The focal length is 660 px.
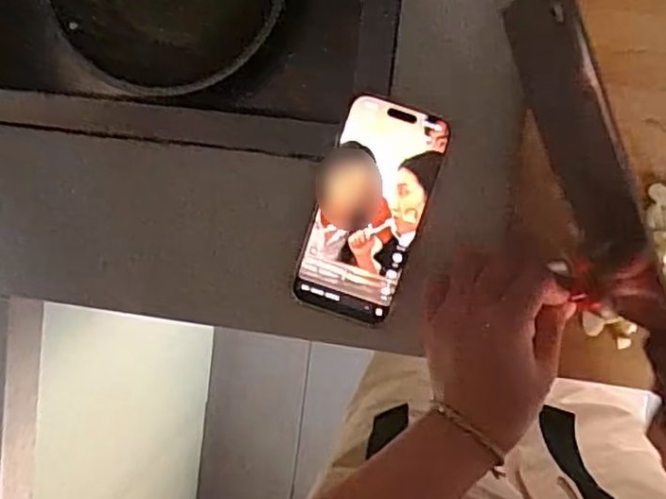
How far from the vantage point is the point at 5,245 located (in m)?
0.515

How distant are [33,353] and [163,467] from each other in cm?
60.1

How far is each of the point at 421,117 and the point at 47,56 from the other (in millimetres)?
364

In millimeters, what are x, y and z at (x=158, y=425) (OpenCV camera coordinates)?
(-278, 282, 1066)

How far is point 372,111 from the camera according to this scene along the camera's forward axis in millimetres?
440

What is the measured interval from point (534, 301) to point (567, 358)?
3.24 inches

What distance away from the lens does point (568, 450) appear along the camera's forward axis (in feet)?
1.616

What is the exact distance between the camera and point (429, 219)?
450 millimetres

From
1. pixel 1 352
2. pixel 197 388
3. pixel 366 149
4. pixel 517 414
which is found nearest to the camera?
pixel 517 414

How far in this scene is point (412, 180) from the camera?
44.5 centimetres

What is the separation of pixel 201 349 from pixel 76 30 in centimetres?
68.0

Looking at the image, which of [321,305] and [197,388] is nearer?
[321,305]

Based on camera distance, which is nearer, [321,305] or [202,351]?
[321,305]

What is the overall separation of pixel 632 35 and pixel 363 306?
0.244 m

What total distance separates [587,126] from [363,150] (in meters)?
0.142

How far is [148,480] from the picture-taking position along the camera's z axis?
1038mm

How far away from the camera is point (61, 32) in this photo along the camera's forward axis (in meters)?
0.621

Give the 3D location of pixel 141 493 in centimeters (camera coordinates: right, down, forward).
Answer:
(-29.3, 37.5, 102.4)

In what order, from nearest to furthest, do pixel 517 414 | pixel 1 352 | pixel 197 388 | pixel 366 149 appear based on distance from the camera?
1. pixel 517 414
2. pixel 366 149
3. pixel 1 352
4. pixel 197 388

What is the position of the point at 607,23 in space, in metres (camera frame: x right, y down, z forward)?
(0.172, -0.141, 0.412)

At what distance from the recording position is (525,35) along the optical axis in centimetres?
40.1

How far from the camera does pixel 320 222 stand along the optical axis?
17.86 inches
